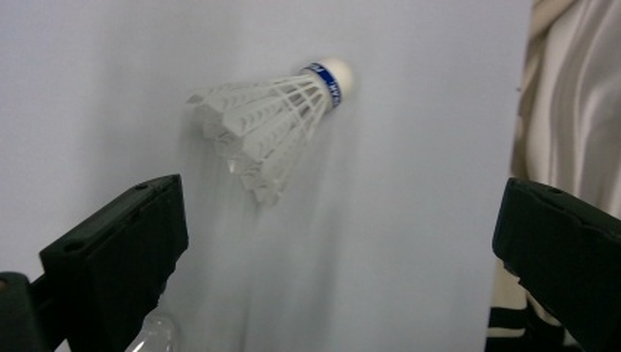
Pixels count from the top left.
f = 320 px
Operator: how far away is the shuttlecock near (280,123) from the camera in this shot
Give it in inches. Answer in a sentence.
Robot: It's roughly 5.4 inches from the lens.
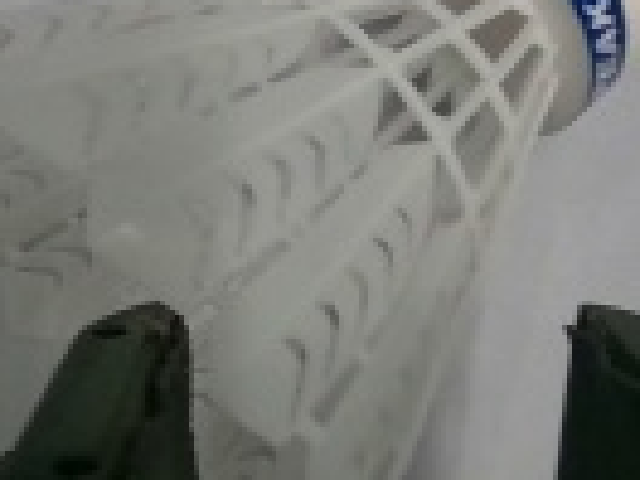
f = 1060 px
Operator: how far away is the surface at (526,458) from the camera in this shot
Give it in inches. Answer in a sentence.
Robot: It's roughly 5.2 inches from the lens.
